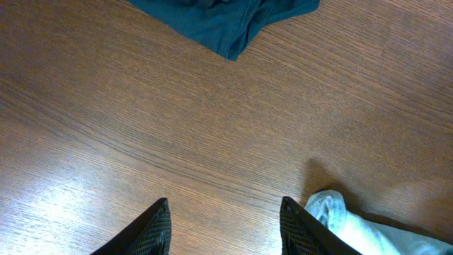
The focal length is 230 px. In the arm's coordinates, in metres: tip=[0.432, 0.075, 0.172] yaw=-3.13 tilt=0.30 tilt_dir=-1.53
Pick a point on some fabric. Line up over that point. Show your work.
Fabric: at (221, 23)
Where the gripper would land: (227, 132)
Gap right in the picture ≈ -0.008 m
Gap up in the picture ≈ 0.111 m
Picture right, in the arm's axes = (cos(yaw), sin(yaw)) = (cos(-3.13), sin(-3.13)) = (-1.000, -0.012)
Picture up, in the arm's axes = (-sin(yaw), cos(yaw)) = (0.012, -1.000)
Move = gap right × picture right + gap up × picture up = -0.008 × (-1.000, -0.012) + 0.111 × (0.012, -1.000) = (0.009, -0.111) m
Goal = tip + move = (0.432, 0.075) + (0.009, -0.111) = (0.441, -0.036) m
Length of the move = √(0.009² + (-0.111)²) = 0.111 m
Already lined up (within 0.02 m)? 0.111 ≥ 0.02, so no
